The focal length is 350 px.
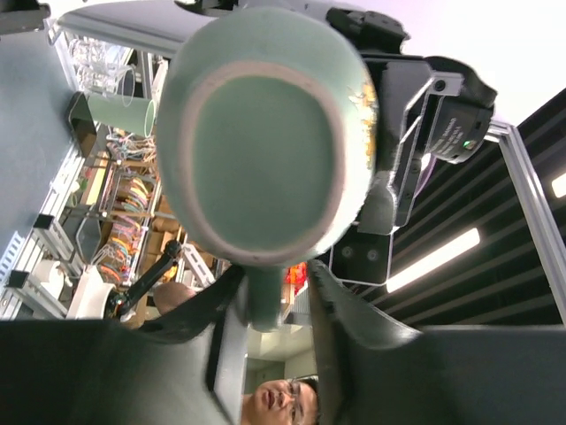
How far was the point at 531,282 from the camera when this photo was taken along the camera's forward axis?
1872mm

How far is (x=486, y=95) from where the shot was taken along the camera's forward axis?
0.259m

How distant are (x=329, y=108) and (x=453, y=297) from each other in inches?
105.69

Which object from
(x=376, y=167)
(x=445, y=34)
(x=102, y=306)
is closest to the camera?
(x=376, y=167)

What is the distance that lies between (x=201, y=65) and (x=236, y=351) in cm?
7.3

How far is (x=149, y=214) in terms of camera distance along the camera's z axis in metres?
3.052

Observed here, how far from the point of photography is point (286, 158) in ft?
0.276

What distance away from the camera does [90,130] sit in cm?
76.3

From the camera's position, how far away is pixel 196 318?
0.250 feet

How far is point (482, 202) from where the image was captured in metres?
2.307

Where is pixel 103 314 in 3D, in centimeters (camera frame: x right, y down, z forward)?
(-44.7, 24.5, 84.8)

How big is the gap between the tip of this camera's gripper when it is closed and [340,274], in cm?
11.4

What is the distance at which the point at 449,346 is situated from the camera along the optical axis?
32 millimetres

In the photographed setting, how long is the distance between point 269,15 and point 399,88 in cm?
7.7

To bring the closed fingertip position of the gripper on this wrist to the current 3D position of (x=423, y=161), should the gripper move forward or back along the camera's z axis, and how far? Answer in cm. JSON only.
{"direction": "forward", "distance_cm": 5.5}

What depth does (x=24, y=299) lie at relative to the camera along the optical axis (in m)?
0.615

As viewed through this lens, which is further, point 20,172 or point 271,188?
point 20,172

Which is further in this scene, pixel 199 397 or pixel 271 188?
pixel 271 188

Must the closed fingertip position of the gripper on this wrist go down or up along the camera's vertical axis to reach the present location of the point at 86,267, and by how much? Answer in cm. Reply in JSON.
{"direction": "down", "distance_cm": 10.6}

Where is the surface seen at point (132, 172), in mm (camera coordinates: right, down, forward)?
(-1388, -398, 3133)

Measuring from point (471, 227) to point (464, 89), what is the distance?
94.44 inches

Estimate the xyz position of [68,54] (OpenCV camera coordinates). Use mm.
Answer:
(-394, -295, 623)

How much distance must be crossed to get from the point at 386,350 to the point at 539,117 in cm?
248.5

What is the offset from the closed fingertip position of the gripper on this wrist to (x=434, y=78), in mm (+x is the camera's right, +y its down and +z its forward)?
(77, -88, 22)

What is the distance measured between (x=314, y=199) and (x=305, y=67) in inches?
1.23

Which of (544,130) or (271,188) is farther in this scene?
(544,130)

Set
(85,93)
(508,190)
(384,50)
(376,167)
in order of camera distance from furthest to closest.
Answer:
(508,190)
(85,93)
(384,50)
(376,167)
